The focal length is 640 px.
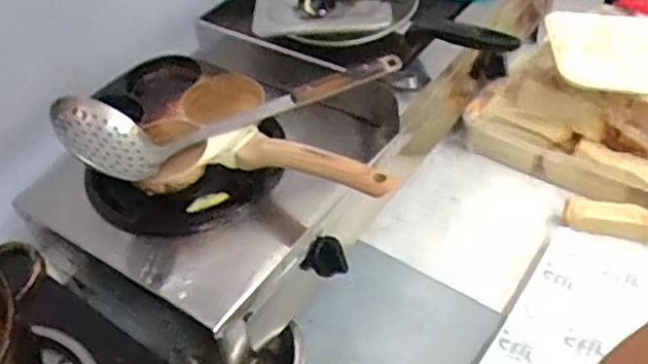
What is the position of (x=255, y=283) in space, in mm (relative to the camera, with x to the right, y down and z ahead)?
(-63, 93, 587)

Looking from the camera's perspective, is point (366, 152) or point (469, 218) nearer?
point (366, 152)

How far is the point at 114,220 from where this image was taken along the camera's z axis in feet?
2.15

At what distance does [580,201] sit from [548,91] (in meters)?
0.14

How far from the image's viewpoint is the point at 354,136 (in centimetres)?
73.8

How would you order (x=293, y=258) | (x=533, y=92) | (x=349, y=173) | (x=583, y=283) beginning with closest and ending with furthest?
1. (x=349, y=173)
2. (x=293, y=258)
3. (x=583, y=283)
4. (x=533, y=92)

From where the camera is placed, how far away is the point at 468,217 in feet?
2.70

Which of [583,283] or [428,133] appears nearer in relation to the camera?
[583,283]

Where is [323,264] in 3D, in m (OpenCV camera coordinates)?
(0.000, 0.084, 0.654)

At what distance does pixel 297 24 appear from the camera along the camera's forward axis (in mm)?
773

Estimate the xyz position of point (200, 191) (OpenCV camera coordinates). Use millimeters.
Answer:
(-128, 10, 669)

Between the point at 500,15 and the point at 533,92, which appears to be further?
the point at 500,15

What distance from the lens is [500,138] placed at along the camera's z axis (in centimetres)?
84.0

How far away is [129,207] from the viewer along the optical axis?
2.152ft

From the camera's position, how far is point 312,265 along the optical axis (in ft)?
2.19

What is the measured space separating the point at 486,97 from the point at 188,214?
426 millimetres

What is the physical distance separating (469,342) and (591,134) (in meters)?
0.30

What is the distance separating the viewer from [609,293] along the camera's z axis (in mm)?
708

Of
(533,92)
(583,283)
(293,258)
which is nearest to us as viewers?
(293,258)

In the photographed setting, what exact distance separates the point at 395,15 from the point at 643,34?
31.7 cm

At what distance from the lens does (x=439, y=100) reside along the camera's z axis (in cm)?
87.4

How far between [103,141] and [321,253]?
24.5 centimetres

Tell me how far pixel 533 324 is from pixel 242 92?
402mm
